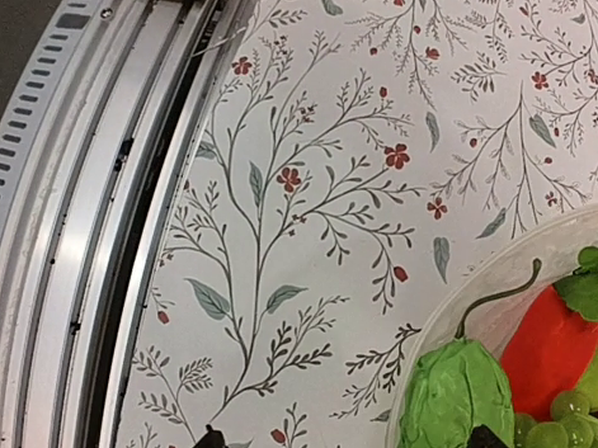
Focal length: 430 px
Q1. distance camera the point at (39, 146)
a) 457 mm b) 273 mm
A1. b) 273 mm

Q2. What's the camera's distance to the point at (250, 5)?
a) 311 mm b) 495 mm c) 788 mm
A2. a) 311 mm

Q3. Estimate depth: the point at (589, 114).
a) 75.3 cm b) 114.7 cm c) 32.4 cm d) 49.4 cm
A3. c) 32.4 cm

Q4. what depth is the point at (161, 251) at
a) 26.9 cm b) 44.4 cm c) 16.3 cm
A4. a) 26.9 cm

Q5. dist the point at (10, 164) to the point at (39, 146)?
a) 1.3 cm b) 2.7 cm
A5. b) 2.7 cm

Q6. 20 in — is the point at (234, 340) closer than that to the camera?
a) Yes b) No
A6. a) Yes

